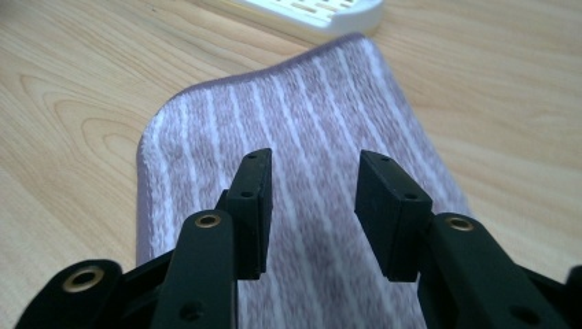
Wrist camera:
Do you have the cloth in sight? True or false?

True

